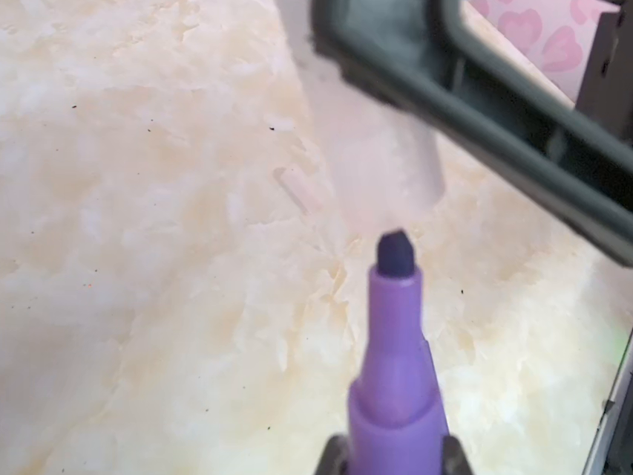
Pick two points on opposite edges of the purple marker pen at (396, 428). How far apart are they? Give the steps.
Actual size ≈ 1.4 cm
Endpoints: (349, 427), (447, 430)
Size in the image = sqrt((447 - 349)^2 + (430 - 427)^2) = 98 px
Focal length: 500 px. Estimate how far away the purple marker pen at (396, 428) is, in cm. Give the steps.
Distance from the camera = focal length * actual size / size in the image = 500 * 1.4 / 98 = 7.1 cm
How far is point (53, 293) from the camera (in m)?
0.264
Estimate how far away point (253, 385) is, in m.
0.281
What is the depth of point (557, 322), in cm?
40.8
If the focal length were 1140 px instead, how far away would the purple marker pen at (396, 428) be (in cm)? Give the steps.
Distance from the camera = focal length * actual size / size in the image = 1140 * 1.4 / 98 = 16.3 cm
